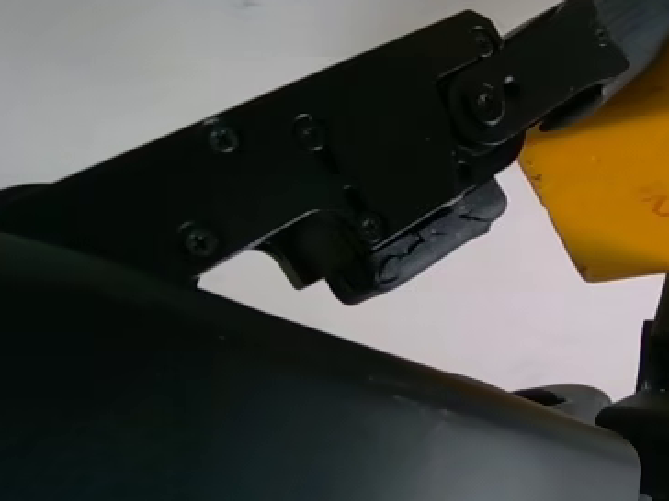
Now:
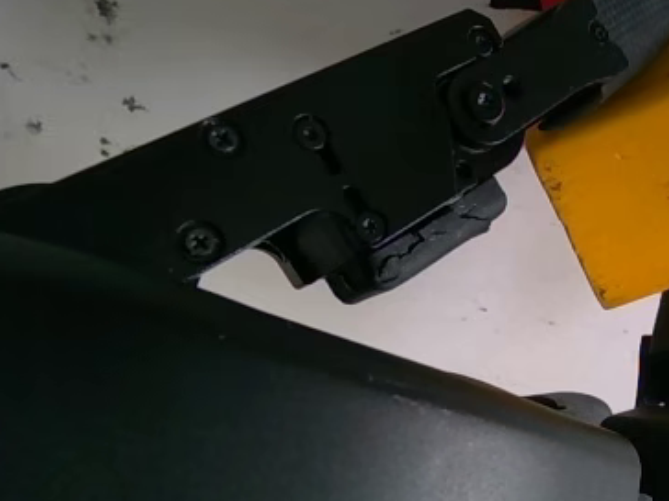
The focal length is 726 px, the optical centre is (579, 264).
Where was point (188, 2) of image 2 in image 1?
out of view
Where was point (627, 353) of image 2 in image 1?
hidden
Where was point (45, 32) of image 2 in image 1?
out of view
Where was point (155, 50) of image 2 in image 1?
out of view
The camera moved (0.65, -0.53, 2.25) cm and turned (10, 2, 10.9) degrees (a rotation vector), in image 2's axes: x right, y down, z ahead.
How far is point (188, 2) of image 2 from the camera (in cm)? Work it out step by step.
In image 1: out of view, so can't triangulate
Depth by eye ≈ 17.9 cm
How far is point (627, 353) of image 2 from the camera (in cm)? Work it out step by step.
In image 1: hidden, so can't triangulate
Depth by eye ≈ 29.3 cm
